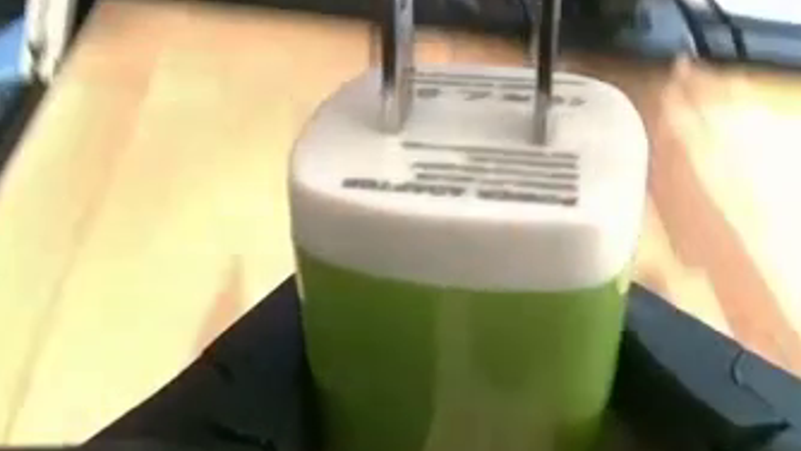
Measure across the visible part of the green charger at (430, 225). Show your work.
Physical span: about 3.0 cm
Edges: (292, 222), (642, 232)
Apparent span = sqrt((642 - 292)^2 + (232 - 222)^2) = 350 px
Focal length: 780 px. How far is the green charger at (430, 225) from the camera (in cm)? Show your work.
Distance = focal length * physical span / apparent span = 780 * 3.0 / 350 = 6.7 cm
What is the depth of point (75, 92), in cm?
44.2
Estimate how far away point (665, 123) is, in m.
0.508
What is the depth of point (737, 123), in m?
0.521
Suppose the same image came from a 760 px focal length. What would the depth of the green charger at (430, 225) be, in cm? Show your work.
Distance = focal length * physical span / apparent span = 760 * 3.0 / 350 = 6.5 cm
